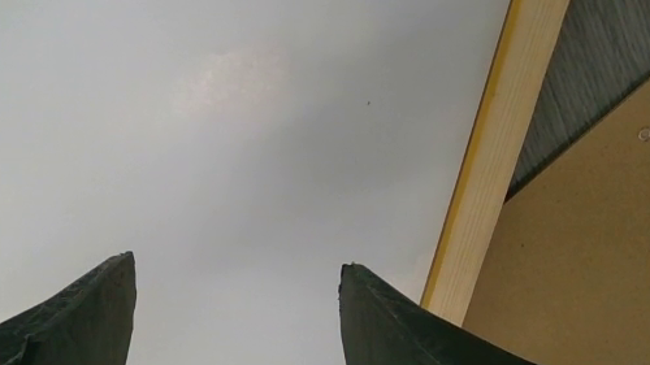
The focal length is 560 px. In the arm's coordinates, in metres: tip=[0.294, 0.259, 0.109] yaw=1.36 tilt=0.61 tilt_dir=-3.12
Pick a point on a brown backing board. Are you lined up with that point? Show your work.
Brown backing board: pixel (636, 282)
Where the gripper would land if it went straight down: (273, 184)
Gap right in the picture ≈ 0.148 m
Gap up in the picture ≈ -0.034 m
Picture right, in the arm's axes = (cos(yaw), sin(yaw)) = (cos(1.36), sin(1.36)) = (0.209, 0.978)
Picture up, in the arm's axes = (-sin(yaw), cos(yaw)) = (-0.978, 0.209)
Move = gap right · picture right + gap up · picture up = 0.148 · (0.209, 0.978) + (-0.034) · (-0.978, 0.209) = (0.064, 0.138) m
New position = tip + move = (0.294, 0.259) + (0.064, 0.138) = (0.358, 0.397) m
Length of the move = √(0.064² + 0.138²) = 0.152 m
Lined up (within 0.02 m)? 0.152 ≥ 0.02, so no
